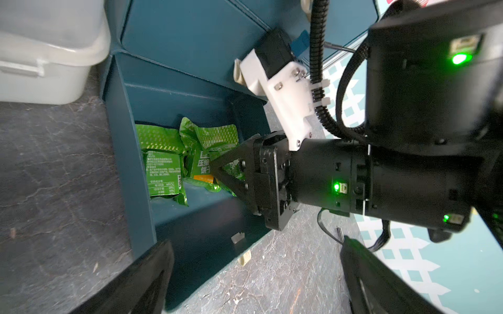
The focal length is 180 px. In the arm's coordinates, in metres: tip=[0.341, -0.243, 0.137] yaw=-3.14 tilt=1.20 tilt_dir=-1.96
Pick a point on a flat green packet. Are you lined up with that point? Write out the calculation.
Flat green packet: at (163, 168)
Spot straight below the gripper: (163, 261)
Offset right in the image ≈ -0.031 m
Offset up in the image ≈ 0.074 m
Image right, in the arm's axes = (cos(yaw), sin(yaw)) = (cos(-3.14), sin(-3.14)) = (-1.000, -0.002)
Image up, in the arm's axes = (-sin(yaw), cos(yaw)) = (0.002, -1.000)
Move = offset right × image right + offset up × image up = -0.031 × (-1.000, -0.002) + 0.074 × (0.002, -1.000) = (0.031, -0.074) m
Goal = tip + move = (0.341, -0.243) + (0.031, -0.074) = (0.372, -0.317) m
Length of the move = √(0.031² + (-0.074)²) = 0.080 m
Lined up (within 0.02 m)? 0.080 ≥ 0.02, so no
